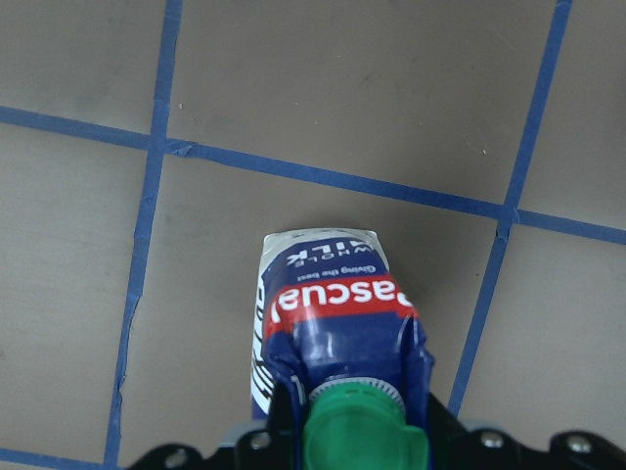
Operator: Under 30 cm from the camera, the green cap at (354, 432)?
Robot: Yes
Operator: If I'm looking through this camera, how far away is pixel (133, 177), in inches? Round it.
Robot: Roughly 12 in.
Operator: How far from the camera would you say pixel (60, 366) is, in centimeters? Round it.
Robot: 32 cm or so.
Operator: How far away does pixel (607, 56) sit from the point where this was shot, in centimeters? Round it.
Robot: Roughly 29 cm.
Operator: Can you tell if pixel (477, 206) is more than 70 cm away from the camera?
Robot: No
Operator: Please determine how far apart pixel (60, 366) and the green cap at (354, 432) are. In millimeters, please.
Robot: I get 269 mm.
